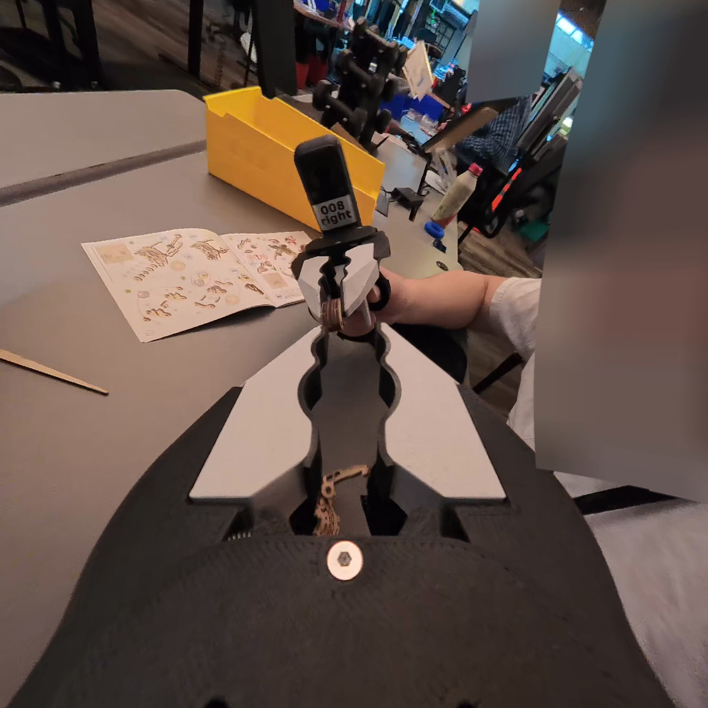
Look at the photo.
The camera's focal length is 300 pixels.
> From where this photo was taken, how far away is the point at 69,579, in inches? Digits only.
6.8
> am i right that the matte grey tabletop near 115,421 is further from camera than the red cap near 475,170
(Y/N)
N.
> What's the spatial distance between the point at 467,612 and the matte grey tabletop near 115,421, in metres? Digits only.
0.273
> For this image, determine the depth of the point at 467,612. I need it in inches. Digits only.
1.7
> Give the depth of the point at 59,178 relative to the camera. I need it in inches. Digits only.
13.7
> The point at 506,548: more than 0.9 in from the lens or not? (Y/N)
Y.
